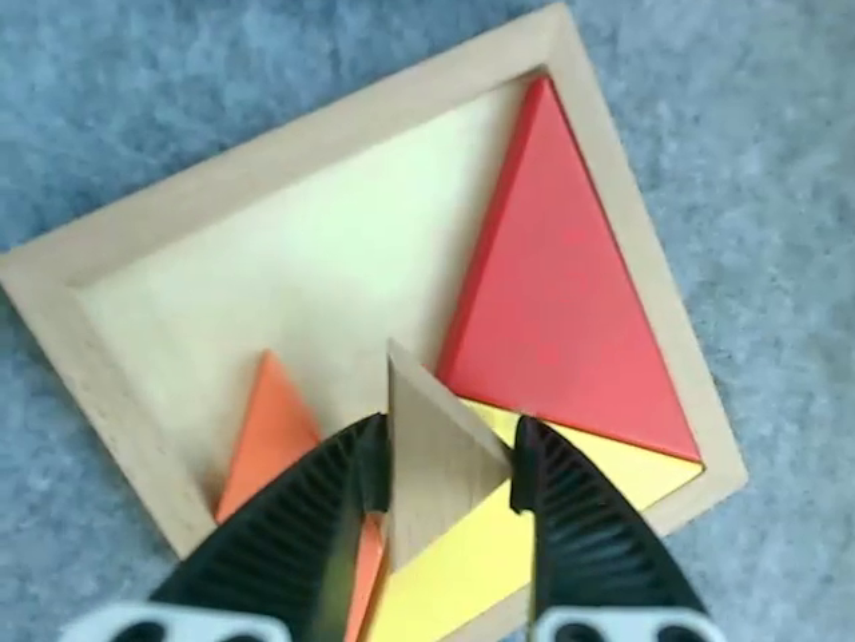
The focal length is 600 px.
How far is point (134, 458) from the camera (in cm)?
11.4
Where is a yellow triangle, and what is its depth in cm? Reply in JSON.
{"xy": [454, 569], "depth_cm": 13.2}
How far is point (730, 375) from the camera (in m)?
0.156
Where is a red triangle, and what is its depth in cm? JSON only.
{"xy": [561, 308], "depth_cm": 13.1}
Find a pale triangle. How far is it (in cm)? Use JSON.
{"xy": [434, 468], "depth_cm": 11.2}
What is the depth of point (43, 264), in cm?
10.6
